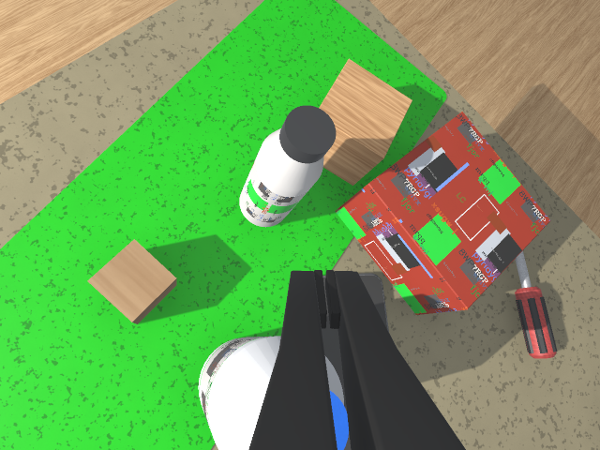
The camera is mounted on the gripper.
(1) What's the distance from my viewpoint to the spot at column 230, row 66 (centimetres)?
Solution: 38.6 centimetres
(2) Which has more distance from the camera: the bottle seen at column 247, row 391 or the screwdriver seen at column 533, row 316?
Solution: The screwdriver
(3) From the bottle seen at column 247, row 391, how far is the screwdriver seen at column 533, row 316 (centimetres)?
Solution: 30.6 centimetres
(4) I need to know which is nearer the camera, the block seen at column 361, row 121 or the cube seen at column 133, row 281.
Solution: The cube
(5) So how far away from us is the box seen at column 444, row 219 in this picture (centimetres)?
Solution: 32.0 centimetres
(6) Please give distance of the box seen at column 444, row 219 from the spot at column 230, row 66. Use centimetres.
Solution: 23.4 centimetres
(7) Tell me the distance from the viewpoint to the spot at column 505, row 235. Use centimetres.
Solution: 33.2 centimetres
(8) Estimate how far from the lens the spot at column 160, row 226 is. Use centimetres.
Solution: 33.2 centimetres
